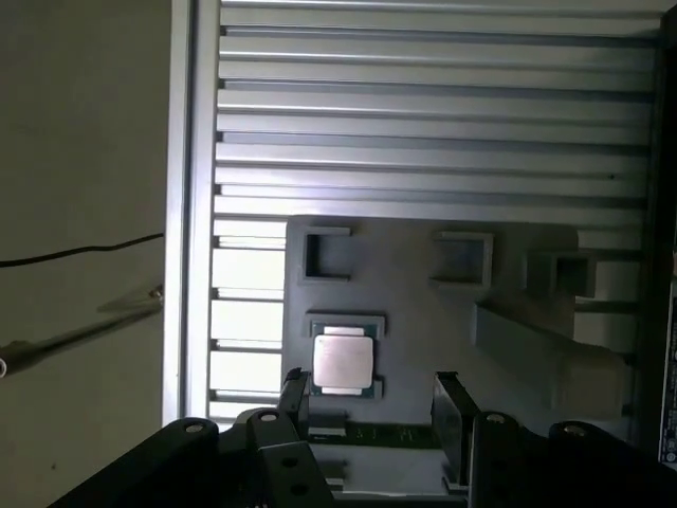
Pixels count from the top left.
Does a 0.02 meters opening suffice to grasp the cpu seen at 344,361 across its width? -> no
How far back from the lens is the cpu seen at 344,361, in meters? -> Looks like 0.297 meters.
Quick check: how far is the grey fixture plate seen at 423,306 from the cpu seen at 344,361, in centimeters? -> Estimated: 7.1 centimeters.
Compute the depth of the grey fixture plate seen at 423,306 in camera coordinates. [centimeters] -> The camera is 31.1 centimeters from the grey fixture plate seen at 423,306.
